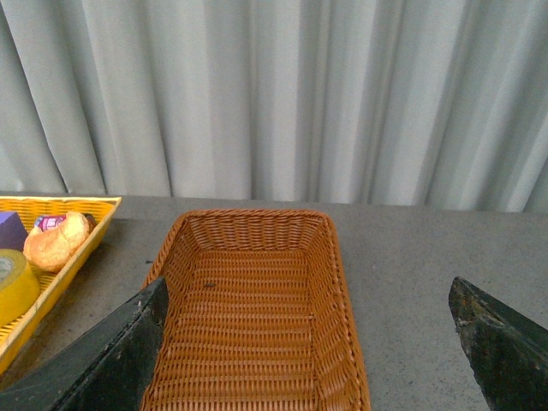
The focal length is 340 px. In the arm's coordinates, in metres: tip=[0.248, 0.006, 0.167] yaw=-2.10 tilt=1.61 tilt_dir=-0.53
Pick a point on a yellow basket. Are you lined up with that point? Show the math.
Yellow basket: pixel (18, 331)
Going straight down, the gripper lands: below the picture
Offset right in the picture ≈ -0.286 m
Offset up in the picture ≈ 0.178 m
Picture right, in the arm's axes = (cos(yaw), sin(yaw)) = (cos(-2.10), sin(-2.10)) = (-0.505, -0.863)
Picture up, in the arm's axes = (-sin(yaw), cos(yaw)) = (0.863, -0.505)
Move = offset right * picture right + offset up * picture up = -0.286 * (-0.505, -0.863) + 0.178 * (0.863, -0.505) = (0.298, 0.157) m
Target = tip + move = (0.248, 0.006) + (0.298, 0.157) = (0.546, 0.163) m
Distance to move = sqrt(0.298^2 + 0.157^2) = 0.337 m
Lined up (within 0.02 m)? 0.337 >= 0.02, so no
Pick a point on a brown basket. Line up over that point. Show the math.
Brown basket: pixel (261, 337)
Going straight down, the gripper lands: below the picture
Offset right in the picture ≈ -0.030 m
Offset up in the picture ≈ 0.212 m
Picture right, in the arm's axes = (cos(yaw), sin(yaw)) = (cos(-2.10), sin(-2.10)) = (-0.505, -0.863)
Picture up, in the arm's axes = (-sin(yaw), cos(yaw)) = (0.863, -0.505)
Move = offset right * picture right + offset up * picture up = -0.030 * (-0.505, -0.863) + 0.212 * (0.863, -0.505) = (0.198, -0.081) m
Target = tip + move = (0.248, 0.006) + (0.198, -0.081) = (0.446, -0.075) m
Distance to move = sqrt(0.198^2 + (-0.081)^2) = 0.214 m
Already lined up (within 0.02 m)? 0.214 >= 0.02, so no
